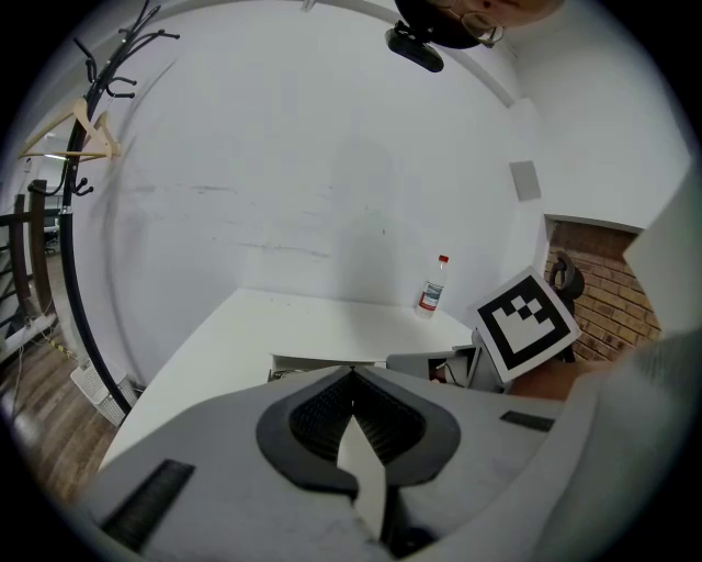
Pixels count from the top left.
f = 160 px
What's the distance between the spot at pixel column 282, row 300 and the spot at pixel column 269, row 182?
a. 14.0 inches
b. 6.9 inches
a.
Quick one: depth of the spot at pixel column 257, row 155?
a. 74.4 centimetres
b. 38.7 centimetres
b.
